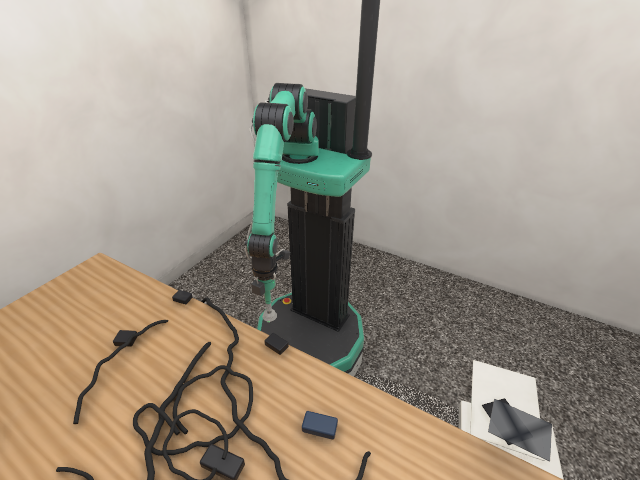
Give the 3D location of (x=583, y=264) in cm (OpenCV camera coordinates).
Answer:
(152.7, 14.2, 210.7)

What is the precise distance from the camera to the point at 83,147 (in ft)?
5.719

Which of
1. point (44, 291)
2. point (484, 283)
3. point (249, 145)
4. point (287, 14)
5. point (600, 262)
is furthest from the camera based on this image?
point (249, 145)

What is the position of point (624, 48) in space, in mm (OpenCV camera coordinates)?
(1313, -826, 1567)

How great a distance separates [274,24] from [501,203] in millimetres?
1793

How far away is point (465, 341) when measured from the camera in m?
2.101

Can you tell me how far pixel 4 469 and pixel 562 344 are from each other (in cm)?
247.5

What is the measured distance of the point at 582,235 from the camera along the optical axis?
79.94 inches

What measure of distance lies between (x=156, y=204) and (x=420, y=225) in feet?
5.651

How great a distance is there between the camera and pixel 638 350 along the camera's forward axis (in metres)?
2.059

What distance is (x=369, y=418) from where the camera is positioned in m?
0.996

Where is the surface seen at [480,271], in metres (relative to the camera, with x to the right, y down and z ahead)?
(1.089, 0.214, 2.466)

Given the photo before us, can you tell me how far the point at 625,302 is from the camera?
209.8 centimetres

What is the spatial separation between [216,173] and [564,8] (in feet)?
7.002

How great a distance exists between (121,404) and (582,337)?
2375 millimetres

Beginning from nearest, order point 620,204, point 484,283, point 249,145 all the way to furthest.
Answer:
point 620,204 → point 484,283 → point 249,145

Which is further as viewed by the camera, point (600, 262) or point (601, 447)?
point (600, 262)

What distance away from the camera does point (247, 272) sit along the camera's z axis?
258.0cm

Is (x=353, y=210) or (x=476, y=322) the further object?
(x=476, y=322)

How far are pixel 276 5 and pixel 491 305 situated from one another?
7.593ft

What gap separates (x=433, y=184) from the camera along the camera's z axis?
7.601 feet

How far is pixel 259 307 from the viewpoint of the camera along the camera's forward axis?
2307mm
